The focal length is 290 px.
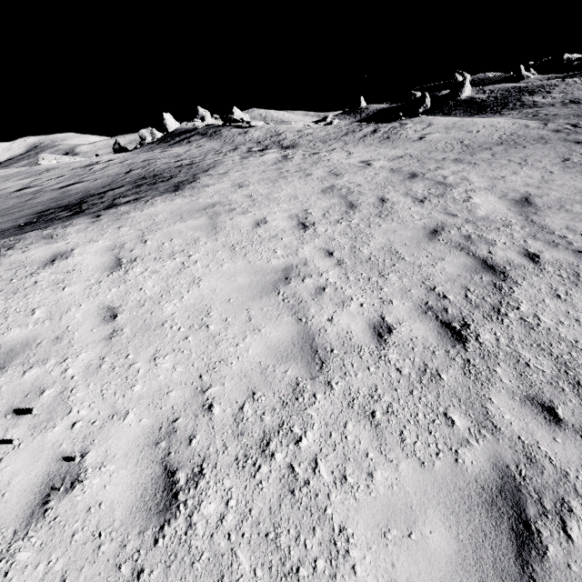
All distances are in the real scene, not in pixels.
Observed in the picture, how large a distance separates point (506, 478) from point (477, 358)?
151 cm

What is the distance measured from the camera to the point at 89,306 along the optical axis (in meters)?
4.62

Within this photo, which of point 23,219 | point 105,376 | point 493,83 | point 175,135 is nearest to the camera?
point 105,376

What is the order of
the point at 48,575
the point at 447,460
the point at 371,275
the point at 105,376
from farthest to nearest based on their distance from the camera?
the point at 371,275 → the point at 105,376 → the point at 447,460 → the point at 48,575

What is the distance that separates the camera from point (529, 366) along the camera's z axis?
3791 mm

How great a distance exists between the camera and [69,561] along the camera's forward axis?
235 centimetres

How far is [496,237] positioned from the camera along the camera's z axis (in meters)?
6.70

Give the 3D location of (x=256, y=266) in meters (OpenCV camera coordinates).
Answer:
(-0.66, -0.46, 5.60)

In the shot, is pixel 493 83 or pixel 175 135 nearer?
pixel 175 135

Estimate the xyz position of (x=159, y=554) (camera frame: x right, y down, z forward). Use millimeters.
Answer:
(-1077, 2157, 2385)

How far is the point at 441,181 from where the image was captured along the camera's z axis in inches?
413

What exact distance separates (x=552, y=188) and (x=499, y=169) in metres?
2.80

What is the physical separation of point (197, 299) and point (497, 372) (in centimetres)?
445

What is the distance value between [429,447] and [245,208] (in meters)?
6.90

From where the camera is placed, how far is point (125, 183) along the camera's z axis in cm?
1323

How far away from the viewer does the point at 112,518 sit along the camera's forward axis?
2.57 metres

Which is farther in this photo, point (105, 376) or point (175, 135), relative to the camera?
point (175, 135)

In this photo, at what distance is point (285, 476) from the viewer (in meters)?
2.82

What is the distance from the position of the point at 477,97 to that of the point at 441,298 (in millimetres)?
59612

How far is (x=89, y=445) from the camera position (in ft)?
10.0

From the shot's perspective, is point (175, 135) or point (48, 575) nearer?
point (48, 575)

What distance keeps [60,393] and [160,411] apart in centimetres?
131

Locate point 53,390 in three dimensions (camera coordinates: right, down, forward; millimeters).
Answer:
(-2889, 1210, 3535)
